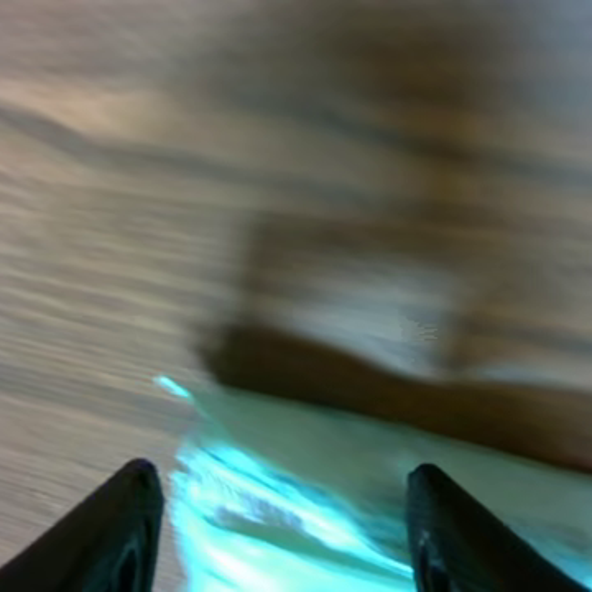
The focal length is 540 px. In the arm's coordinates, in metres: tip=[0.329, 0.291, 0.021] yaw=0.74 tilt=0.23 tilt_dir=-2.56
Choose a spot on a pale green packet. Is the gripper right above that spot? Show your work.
Pale green packet: pixel (290, 479)
Spot straight below the gripper: (315, 405)
Offset right in the picture ≈ -0.004 m
Offset up in the picture ≈ -0.013 m
Picture right, in the arm's axes = (cos(yaw), sin(yaw)) = (cos(0.74), sin(0.74)) = (0.738, 0.674)
Picture up, in the arm's axes = (-sin(yaw), cos(yaw)) = (-0.674, 0.738)
Move = offset right × picture right + offset up × picture up = -0.004 × (0.738, 0.674) + (-0.013) × (-0.674, 0.738) = (0.006, -0.012) m
Goal = tip + move = (0.329, 0.291) + (0.006, -0.012) = (0.335, 0.279) m
Length of the move = √(0.006² + (-0.012)²) = 0.013 m
Lined up (within 0.02 m)? 0.013 < 0.02, so yes
